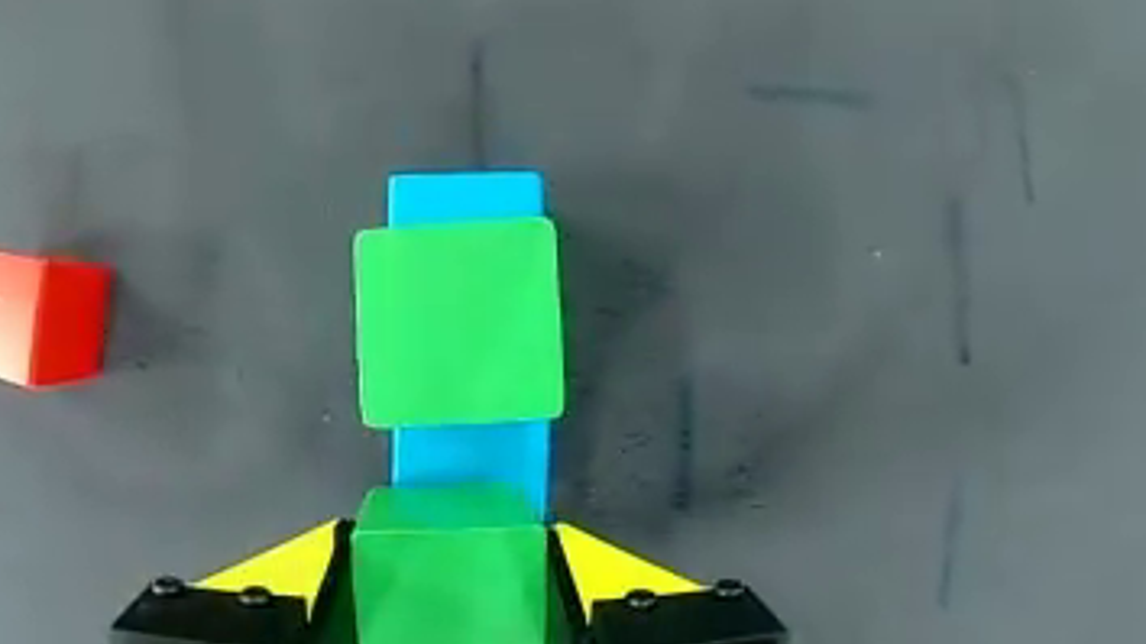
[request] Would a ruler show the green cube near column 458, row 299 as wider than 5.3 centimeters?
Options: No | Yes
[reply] No
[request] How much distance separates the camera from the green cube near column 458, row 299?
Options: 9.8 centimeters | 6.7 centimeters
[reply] 9.8 centimeters
